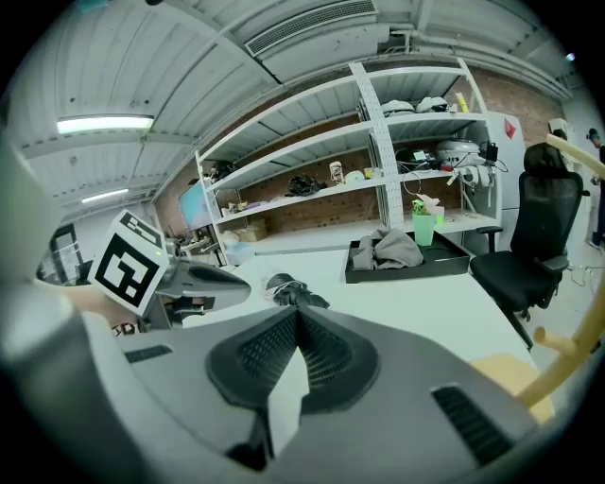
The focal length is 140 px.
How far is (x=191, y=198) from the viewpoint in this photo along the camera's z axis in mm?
2029

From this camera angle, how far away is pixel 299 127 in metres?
1.464

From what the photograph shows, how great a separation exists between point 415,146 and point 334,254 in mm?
1631

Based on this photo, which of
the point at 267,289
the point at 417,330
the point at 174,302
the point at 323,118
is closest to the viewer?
the point at 174,302

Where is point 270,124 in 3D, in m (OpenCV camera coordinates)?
(-0.319, -1.178, 1.240)

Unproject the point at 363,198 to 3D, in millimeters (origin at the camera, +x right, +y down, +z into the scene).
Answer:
(717, -462, 1554)

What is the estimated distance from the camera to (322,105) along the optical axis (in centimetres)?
107.5

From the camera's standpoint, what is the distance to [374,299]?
0.259 meters

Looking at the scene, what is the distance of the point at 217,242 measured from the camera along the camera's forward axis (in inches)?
95.18

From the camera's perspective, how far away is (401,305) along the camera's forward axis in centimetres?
21.9

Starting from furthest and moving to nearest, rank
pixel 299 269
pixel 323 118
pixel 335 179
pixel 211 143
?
1. pixel 211 143
2. pixel 323 118
3. pixel 335 179
4. pixel 299 269

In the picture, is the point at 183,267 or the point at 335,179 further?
the point at 335,179

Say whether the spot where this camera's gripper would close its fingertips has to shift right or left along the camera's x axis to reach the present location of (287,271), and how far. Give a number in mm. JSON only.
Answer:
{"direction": "left", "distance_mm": 40}

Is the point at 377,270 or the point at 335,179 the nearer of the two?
the point at 377,270

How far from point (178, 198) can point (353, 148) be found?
4.053 meters

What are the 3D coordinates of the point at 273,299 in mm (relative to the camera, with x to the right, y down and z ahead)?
(-62, 137, 301)

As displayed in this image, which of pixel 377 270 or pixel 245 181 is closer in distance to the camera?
pixel 377 270

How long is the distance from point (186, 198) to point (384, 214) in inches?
119.59

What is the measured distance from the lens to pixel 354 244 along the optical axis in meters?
0.503

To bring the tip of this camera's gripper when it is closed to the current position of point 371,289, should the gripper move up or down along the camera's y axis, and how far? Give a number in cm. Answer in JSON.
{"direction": "down", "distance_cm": 6.3}

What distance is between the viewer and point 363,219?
5.337ft

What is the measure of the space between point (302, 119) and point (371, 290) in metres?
1.736

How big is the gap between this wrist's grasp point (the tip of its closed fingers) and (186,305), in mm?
133

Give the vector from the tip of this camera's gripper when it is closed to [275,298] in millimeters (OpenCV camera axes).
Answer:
(-49, 78, 187)

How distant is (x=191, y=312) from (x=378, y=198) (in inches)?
67.60

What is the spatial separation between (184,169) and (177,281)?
3843 millimetres

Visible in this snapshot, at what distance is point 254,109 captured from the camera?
1655 millimetres
